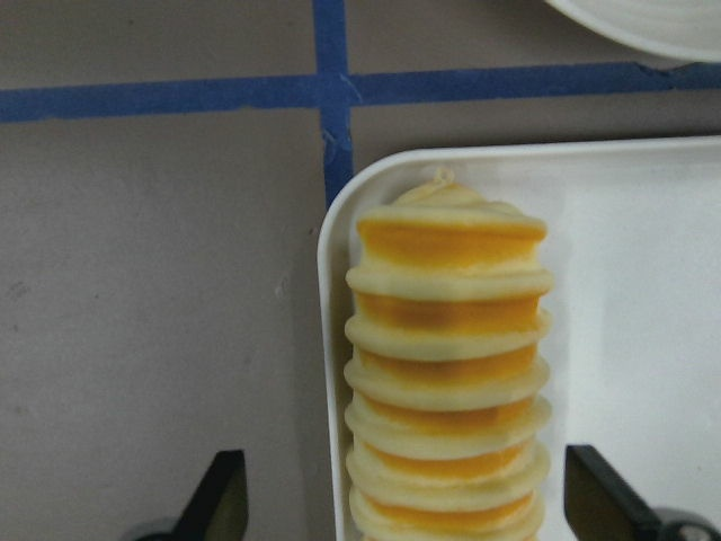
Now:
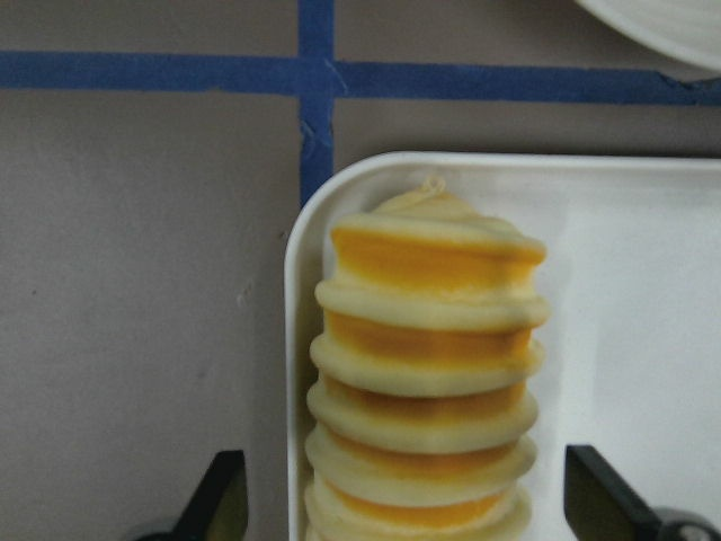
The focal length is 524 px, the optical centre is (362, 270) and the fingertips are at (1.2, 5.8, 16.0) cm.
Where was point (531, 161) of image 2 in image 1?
[528, 150]
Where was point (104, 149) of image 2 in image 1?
[152, 166]
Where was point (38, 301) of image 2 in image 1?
[101, 303]
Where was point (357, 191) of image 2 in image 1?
[377, 187]
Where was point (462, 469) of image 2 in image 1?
[486, 424]
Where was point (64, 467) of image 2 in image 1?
[129, 451]
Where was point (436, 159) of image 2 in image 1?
[445, 154]
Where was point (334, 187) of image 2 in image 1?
[356, 186]
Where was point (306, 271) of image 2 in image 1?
[336, 262]
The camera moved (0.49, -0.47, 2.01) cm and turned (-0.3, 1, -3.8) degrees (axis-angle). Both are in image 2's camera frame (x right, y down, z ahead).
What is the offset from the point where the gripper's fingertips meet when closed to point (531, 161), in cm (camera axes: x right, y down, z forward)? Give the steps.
Match in image 1: (528, 150)
Lens distortion: small
Without the rotation = (528, 150) rotated by (0.3, -1, 3.8) degrees = (526, 159)
Parallax in x = 526 - 531 = -5 px, too small to triangulate
Depth by eye: about 14.9 cm
Right of the camera = (x - centre x) * depth / focal length = (531 - 362) * 14.9 / 524 = 4.8 cm
Down from the camera = (y - centre y) * depth / focal length = (161 - 270) * 14.9 / 524 = -3.1 cm
Offset = (right, down, depth) - fingertips = (4.8, -3.1, 14.9) - (1.2, 5.8, 16.0) = (3.6, -8.9, -1.1) cm
Between the fingers? no
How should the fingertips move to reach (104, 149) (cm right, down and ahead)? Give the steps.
Match in image 1: (152, 166)
Lens distortion: small
Without the rotation = (152, 166) rotated by (0.3, -1, 3.8) degrees = (149, 148)
Parallax in x = 149 - 104 = 45 px
Pixels from centre = 149 - 362 = -213 px
Depth = (focal length * move right - pixels from centre * move ahead) / parallax = (524 * 0.49 - (-213) * 2.01) / 45 = (256.76 - (-428.13)) / 45 = 684.89 / 45 = 15.2 cm
Right of the camera = (x - centre x) * depth / focal length = (104 - 362) * 15.2 / 524 = -7.5 cm
Down from the camera = (y - centre y) * depth / focal length = (149 - 270) * 15.2 / 524 = -3.5 cm
Offset = (right, down, depth) - fingertips = (-7.5, -3.5, 15.2) - (1.2, 5.8, 16.0) = (-8.7, -9.3, -0.8) cm
Between the fingers? no
